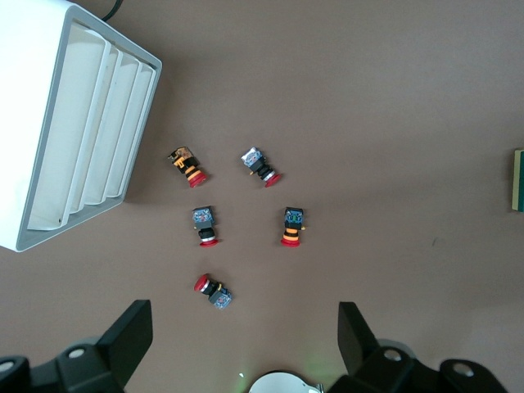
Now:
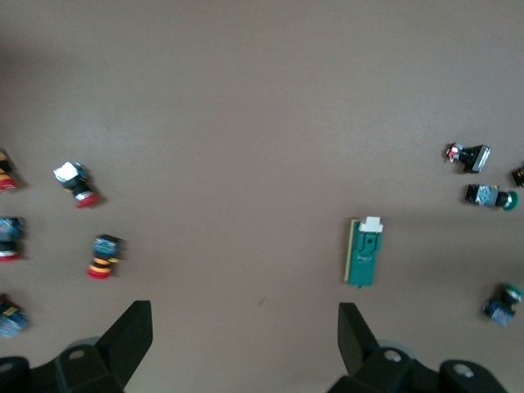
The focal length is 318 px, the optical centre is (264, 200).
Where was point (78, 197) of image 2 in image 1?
[265, 178]
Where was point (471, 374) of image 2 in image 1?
on the gripper
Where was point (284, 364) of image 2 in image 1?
[461, 294]
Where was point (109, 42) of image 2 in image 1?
[265, 25]
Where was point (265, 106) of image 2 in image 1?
[421, 56]
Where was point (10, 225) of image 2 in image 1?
[208, 213]
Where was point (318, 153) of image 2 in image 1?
[477, 92]
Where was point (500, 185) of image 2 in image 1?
out of view
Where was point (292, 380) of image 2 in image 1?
[469, 307]
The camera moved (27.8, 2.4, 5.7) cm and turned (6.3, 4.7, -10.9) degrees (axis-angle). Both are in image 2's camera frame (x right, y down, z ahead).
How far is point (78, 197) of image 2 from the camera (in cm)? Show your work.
Same point in image 1: (265, 178)
Lens distortion: small
Corrected for the turn = (265, 178) rotated by (-6.3, -4.7, 10.9) degrees = (240, 211)
Disparity in x = 240 − 78 = 162 px
Pixels from centre = 240 − 264 = -24 px
Depth = (focal length × move right − pixels from centre × move ahead) ÷ disparity = (318 × 27.8 − (-24) × 5.7) ÷ 162 = (8840.4 − (-136.8)) ÷ 162 = 8977.2 ÷ 162 = 55.4 cm
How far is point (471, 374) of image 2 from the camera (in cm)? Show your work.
Same point in image 1: it moves with the camera, so can't triangulate
Depth ≈ 9.3 cm
